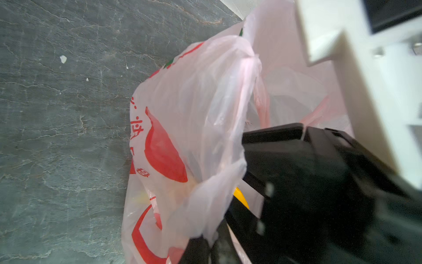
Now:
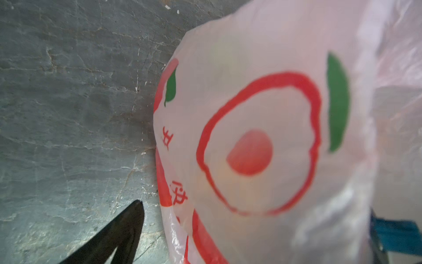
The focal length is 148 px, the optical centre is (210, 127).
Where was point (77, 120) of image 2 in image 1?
[99, 167]
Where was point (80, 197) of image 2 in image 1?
[100, 232]
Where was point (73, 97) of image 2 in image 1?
[97, 150]
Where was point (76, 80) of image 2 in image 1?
[99, 136]
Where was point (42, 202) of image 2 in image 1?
[71, 239]
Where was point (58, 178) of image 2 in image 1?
[83, 216]
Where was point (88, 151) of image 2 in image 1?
[107, 191]
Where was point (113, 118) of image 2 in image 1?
[126, 162]
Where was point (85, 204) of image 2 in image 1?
[103, 238]
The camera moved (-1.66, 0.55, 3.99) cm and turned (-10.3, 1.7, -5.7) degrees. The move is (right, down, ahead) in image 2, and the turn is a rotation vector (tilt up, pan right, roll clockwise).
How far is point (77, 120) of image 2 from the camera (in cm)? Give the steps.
Match in image 1: (99, 167)
Lens distortion: small
Corrected for the turn = (99, 167) rotated by (10.3, -1.7, 5.7) degrees = (93, 129)
Shift in x = 93 - 77 = 16 px
Pixels from centre = 93 - 210 = -117 px
Depth = (focal length · move right - pixels from centre · move ahead) / shift = (148 · (-1.66) - (-117) · 3.99) / 16 = (-245.68 - (-466.83)) / 16 = 221.15 / 16 = 13.8 cm
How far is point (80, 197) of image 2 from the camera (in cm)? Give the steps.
Match in image 1: (100, 232)
Lens distortion: small, but non-square pixels can throw off triangulation
Depth by eye ≈ 13.9 cm
